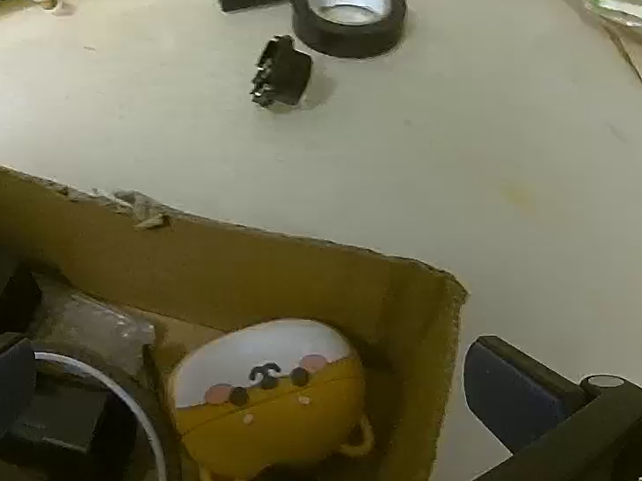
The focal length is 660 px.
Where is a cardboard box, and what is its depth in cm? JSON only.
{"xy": [261, 266], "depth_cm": 22.5}
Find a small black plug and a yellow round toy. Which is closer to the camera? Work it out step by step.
Small black plug: at (281, 82), depth ≈ 34.5 cm
Yellow round toy: at (270, 401), depth ≈ 20.3 cm
Comparison: 20.3 < 34.5
Closer to the camera: yellow round toy
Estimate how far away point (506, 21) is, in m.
0.417
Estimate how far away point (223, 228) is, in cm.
21.9
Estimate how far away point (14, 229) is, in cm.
25.6
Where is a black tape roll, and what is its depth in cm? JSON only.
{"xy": [347, 12], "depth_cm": 41.5}
